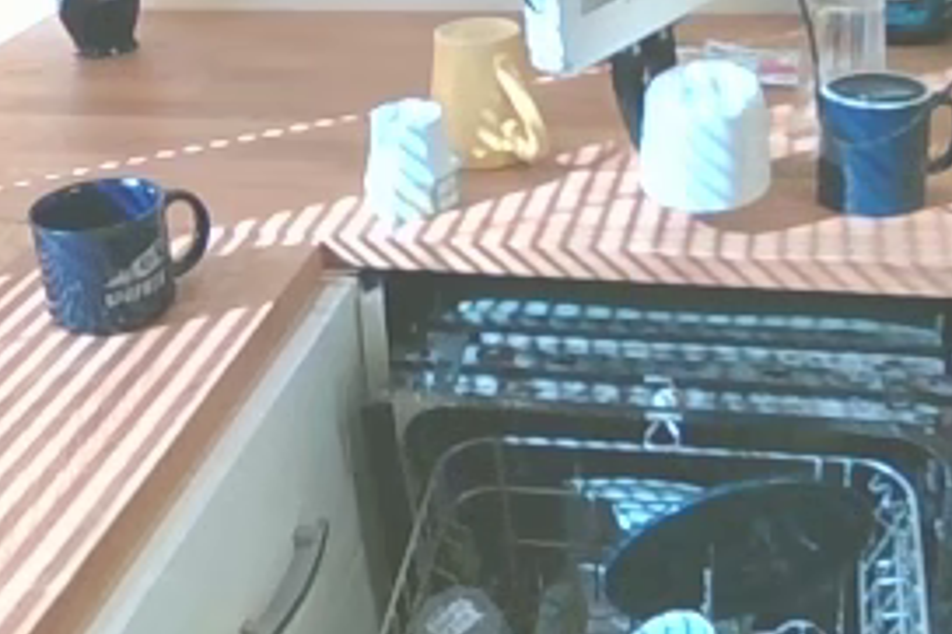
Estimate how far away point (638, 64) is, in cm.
108.3
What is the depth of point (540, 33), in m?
1.02
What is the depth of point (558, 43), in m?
1.02
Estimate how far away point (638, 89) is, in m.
1.09
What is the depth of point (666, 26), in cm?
109.5
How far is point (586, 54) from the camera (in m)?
1.04
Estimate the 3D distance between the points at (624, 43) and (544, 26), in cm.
8.5
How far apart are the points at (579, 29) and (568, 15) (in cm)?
1.5
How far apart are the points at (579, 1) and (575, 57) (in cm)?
4.1
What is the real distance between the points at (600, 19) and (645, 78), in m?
0.08
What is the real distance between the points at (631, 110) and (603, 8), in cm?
10.4
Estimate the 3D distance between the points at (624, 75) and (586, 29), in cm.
7.2
